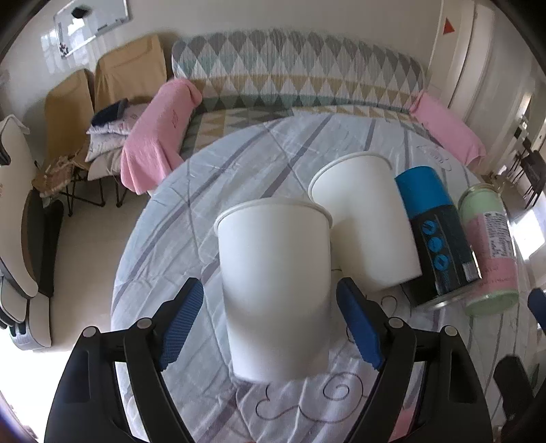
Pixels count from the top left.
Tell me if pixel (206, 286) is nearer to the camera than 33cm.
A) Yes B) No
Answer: A
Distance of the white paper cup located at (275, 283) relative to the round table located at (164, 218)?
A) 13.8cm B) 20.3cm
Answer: A
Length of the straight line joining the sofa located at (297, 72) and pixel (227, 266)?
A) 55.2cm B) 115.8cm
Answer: B
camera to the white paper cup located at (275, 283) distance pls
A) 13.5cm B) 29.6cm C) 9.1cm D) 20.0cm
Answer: C
